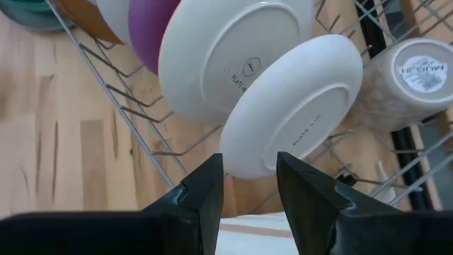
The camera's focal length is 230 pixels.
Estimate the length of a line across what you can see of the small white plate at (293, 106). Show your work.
True span ≈ 17.5 cm
Edges: (228, 172), (354, 45)
Span in pixels = √((354 − 228)² + (172 − 45)²) = 179 px
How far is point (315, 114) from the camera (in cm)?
23.6
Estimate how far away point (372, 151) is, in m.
0.37
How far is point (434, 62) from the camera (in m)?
0.26
